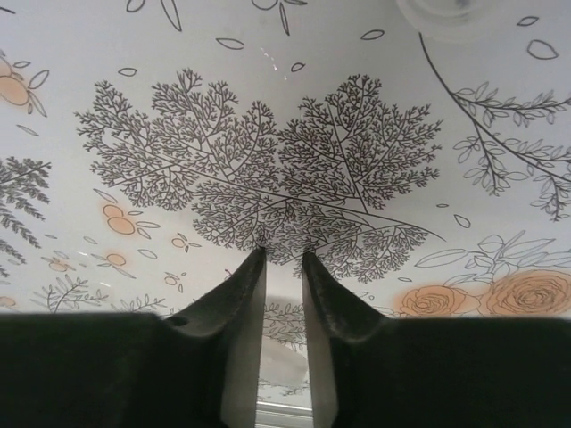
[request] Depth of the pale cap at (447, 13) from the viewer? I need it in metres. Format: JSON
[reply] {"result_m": 0.087}
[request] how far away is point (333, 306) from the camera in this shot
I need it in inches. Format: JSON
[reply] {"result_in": 3.4}
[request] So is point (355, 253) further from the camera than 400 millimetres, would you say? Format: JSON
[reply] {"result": false}
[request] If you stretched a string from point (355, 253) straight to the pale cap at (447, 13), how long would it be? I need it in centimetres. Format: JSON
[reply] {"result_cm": 8.9}
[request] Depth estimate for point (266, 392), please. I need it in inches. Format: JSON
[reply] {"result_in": 9.5}
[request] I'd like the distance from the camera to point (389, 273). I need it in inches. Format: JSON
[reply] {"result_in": 5.9}
